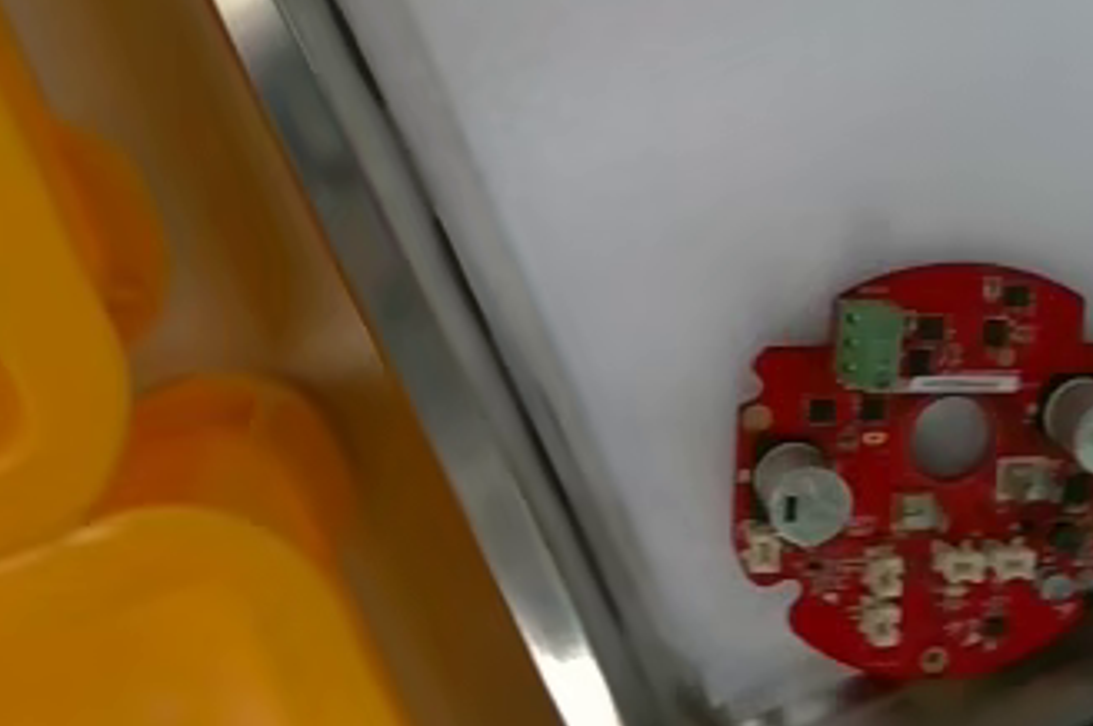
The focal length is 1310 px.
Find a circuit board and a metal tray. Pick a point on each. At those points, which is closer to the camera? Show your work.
Circuit board: at (948, 467), depth ≈ 27.5 cm
Metal tray: at (421, 241), depth ≈ 24.1 cm
Compare the depths: 24.1 < 27.5
Closer to the camera: metal tray
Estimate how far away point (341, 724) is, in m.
0.210
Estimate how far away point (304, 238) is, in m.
0.256
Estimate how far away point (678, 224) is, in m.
0.260
